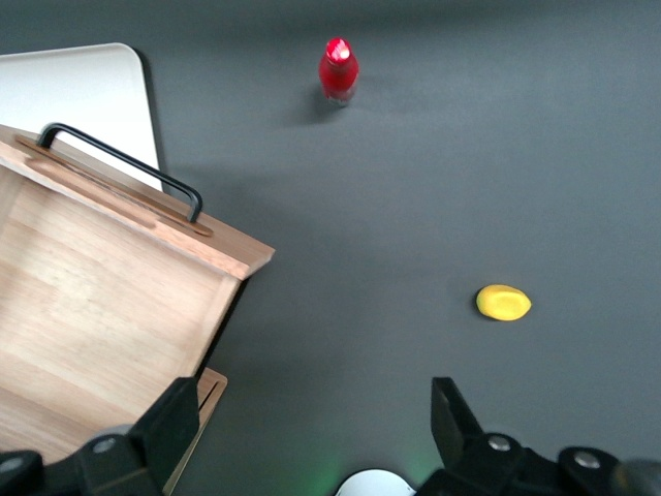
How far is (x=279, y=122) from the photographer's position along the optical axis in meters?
0.63

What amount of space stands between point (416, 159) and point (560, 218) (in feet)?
0.85

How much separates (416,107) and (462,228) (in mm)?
208

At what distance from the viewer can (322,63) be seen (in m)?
0.48

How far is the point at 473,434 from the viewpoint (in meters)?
0.10

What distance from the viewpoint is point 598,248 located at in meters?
0.66

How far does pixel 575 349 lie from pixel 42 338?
0.80 metres

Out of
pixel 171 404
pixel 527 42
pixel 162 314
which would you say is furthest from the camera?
pixel 527 42

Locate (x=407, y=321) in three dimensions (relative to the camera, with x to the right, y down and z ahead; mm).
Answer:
(123, 125, 678)

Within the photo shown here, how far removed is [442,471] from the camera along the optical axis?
78 millimetres

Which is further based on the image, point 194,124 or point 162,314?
point 194,124

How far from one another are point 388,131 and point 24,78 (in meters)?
0.58

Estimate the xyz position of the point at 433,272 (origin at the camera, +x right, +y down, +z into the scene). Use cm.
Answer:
(16.3, 4.0, 66.6)

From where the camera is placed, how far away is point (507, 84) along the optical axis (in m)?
0.62

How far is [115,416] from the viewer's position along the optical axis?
0.48 m

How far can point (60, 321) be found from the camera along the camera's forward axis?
46.5cm

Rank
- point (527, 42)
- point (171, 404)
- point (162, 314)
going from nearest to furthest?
point (171, 404) < point (162, 314) < point (527, 42)

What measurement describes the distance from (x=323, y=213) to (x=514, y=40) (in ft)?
1.31

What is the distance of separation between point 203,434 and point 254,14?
2.331 ft

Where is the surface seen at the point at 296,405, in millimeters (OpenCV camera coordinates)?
(-68, 278, 702)

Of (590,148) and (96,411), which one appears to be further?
(590,148)

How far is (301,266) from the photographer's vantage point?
26.15 inches

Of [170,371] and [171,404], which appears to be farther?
[170,371]
